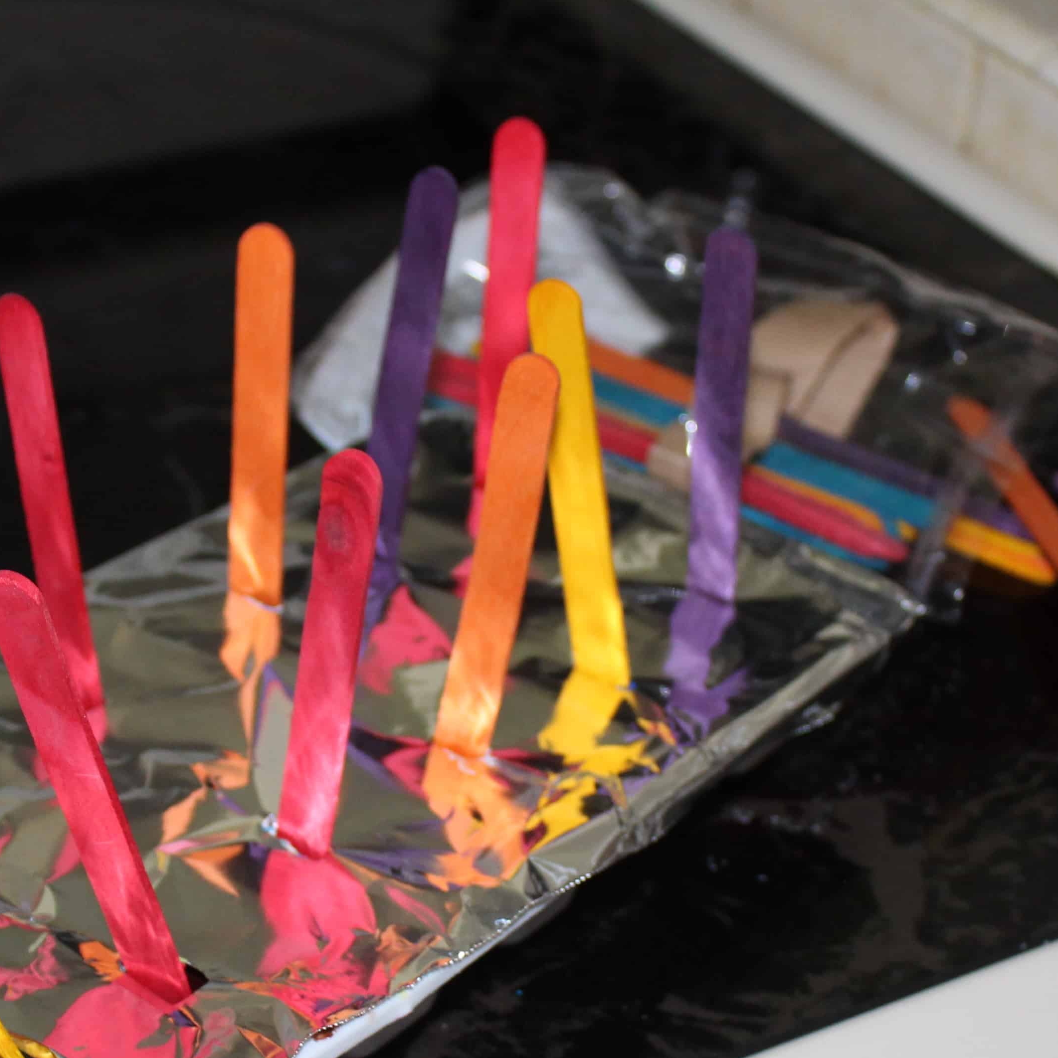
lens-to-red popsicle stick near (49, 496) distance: 693 mm
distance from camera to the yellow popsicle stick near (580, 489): 707 mm
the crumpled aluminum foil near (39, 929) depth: 652 mm
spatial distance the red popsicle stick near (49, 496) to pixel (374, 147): 310 mm
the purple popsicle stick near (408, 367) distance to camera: 741 mm
